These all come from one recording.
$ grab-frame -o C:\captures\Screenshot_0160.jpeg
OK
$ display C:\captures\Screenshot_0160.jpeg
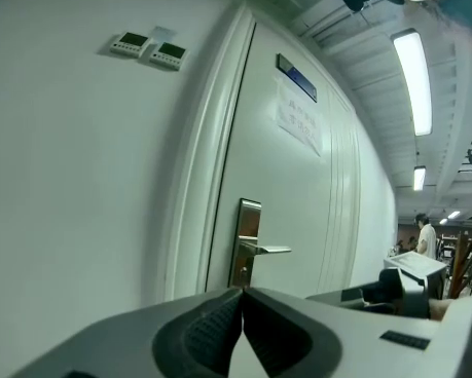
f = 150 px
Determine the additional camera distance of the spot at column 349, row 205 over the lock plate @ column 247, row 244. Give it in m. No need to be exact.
Looks like 0.43 m.
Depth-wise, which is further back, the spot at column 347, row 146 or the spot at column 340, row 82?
That's the spot at column 340, row 82.
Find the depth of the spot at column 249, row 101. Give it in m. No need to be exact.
0.47 m from the camera.
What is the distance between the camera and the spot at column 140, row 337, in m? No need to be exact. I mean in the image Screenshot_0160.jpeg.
0.04 m.
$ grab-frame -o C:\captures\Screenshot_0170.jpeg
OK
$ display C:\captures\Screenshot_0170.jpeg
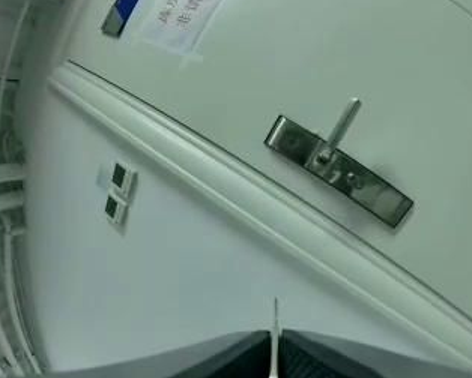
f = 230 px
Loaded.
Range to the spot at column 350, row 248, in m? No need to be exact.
Approximately 0.43 m.
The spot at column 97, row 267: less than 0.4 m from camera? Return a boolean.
false
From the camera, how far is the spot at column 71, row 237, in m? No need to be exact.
I'd say 0.86 m.
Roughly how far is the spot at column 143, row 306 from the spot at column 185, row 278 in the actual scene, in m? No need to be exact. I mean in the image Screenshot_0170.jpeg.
Estimated: 0.26 m.
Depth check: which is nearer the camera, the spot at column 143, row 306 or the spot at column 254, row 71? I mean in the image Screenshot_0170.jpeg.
The spot at column 254, row 71, it seems.
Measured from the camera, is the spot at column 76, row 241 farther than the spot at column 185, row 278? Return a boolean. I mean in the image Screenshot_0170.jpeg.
true
